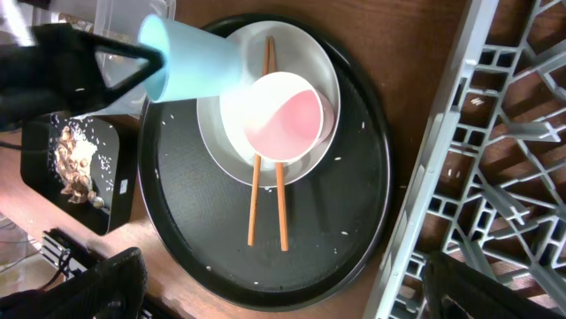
Prompt: Can you tell me how I should move the hand, sideways, vertically and forward or back, to get to the shallow black tray at (270, 279) in centimeters?
Response: Left 1.5 cm, down 22.6 cm, forward 20.1 cm.

Prompt: Hey, is the hand aimed at the pink cup at (279, 93) to within about 4 cm?
Response: Yes.

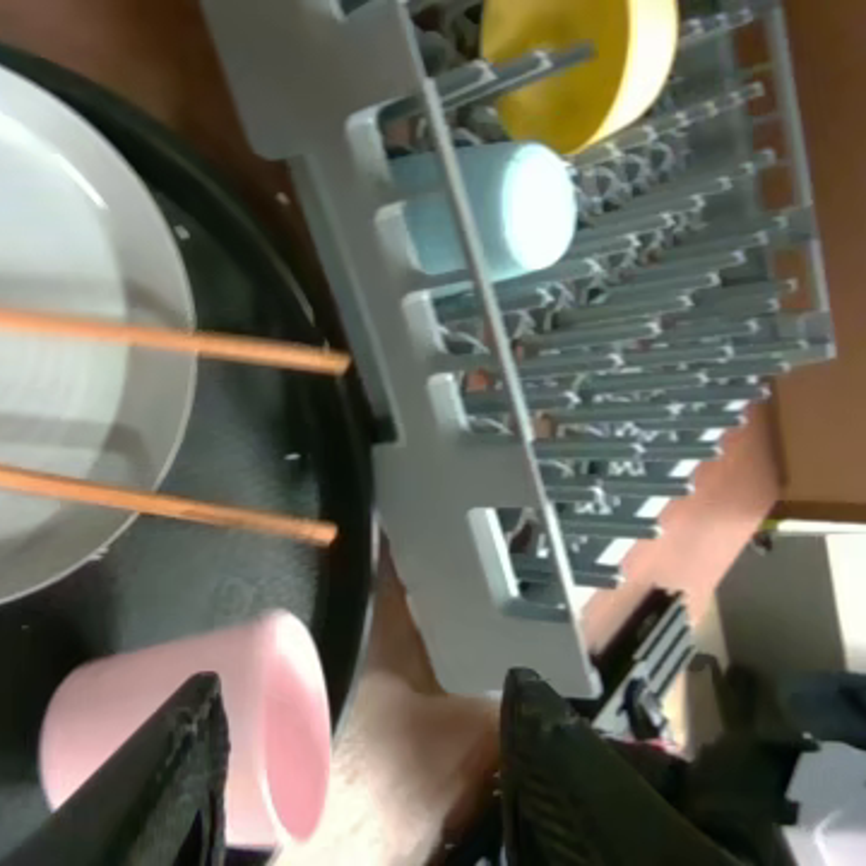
Prompt: Can you tell me how I should move the hand, sideways, vertically and forward or back, to get to the yellow bowl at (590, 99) in centimeters?
Response: Right 11.7 cm, up 5.0 cm, forward 37.9 cm.

